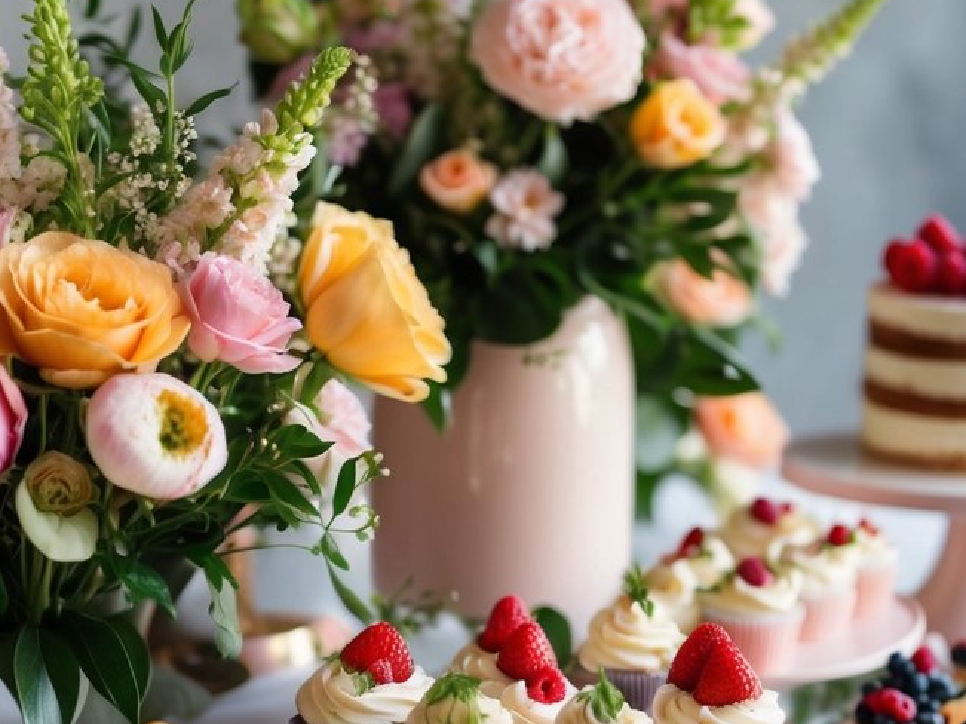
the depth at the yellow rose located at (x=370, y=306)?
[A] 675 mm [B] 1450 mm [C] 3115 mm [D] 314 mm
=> B
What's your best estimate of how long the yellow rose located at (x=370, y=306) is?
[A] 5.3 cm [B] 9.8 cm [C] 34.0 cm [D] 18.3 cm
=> B
